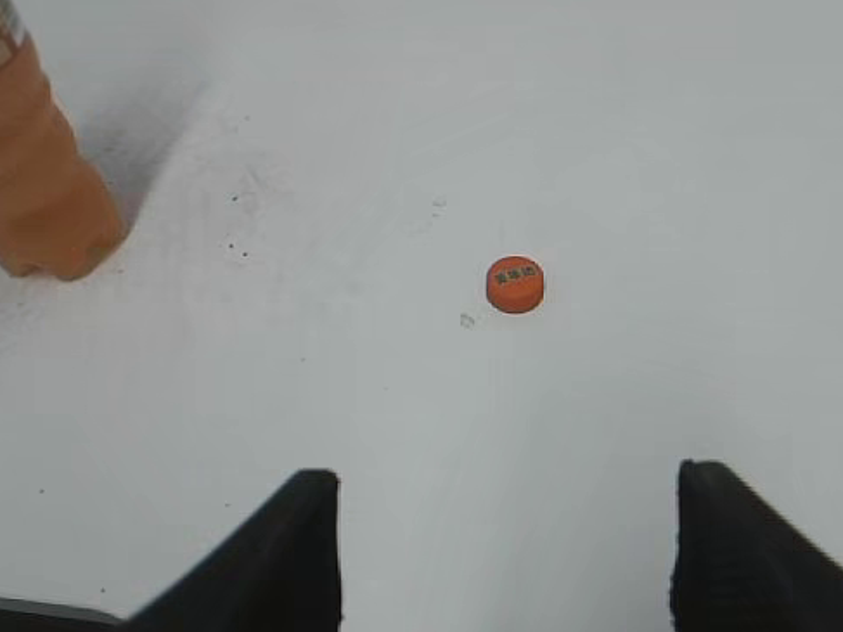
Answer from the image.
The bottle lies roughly 14.3 inches from the fingertips.
